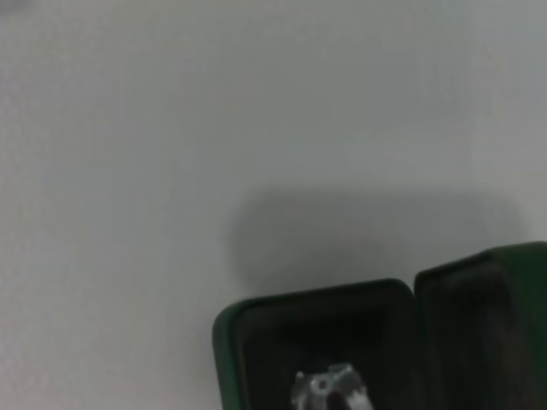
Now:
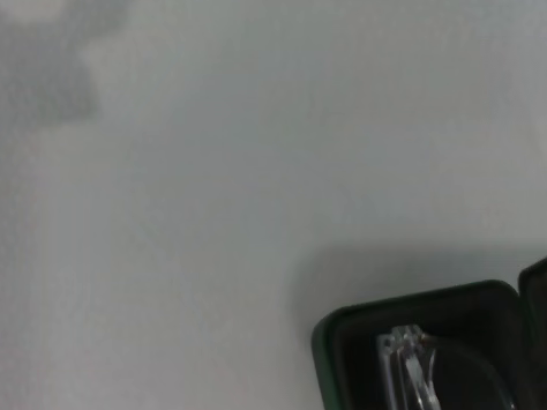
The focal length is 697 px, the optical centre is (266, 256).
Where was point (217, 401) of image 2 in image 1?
[116, 392]
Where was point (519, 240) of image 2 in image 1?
[421, 238]
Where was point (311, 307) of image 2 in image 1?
[214, 300]
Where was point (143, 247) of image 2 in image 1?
[44, 236]
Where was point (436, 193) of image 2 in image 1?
[344, 189]
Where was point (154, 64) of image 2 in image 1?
[62, 45]
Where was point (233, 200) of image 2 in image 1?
[140, 190]
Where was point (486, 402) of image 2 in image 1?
[376, 396]
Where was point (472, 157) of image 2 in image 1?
[381, 155]
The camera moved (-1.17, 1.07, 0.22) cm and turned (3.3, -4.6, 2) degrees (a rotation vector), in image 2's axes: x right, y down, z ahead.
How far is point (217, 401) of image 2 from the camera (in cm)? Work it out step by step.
Same point in image 1: (116, 392)
Lens distortion: small
Without the rotation = (116, 392) rotated by (-3.3, 4.6, -2) degrees = (178, 436)
Shift in x = 178 - 217 = -39 px
Pixels from centre = 178 - 266 = -88 px
Depth = (focal length · move right - pixels from centre · move ahead) / shift = (697 · (-1.17) - (-88) · 0.22) / (-39) = (-815.49 - (-19.36)) / (-39) = -796.13 / (-39) = 20.4 cm
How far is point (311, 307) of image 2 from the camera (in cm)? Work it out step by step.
Same point in image 1: (214, 300)
Lens distortion: small
Without the rotation = (214, 300) rotated by (-3.3, 4.6, -2) degrees = (272, 341)
Shift in x = 272 - 311 = -39 px
Pixels from centre = 272 - 266 = 6 px
Depth = (focal length · move right - pixels from centre · move ahead) / shift = (697 · (-1.17) - 6 · 0.22) / (-39) = (-815.49 - 1.32) / (-39) = -816.81 / (-39) = 20.9 cm
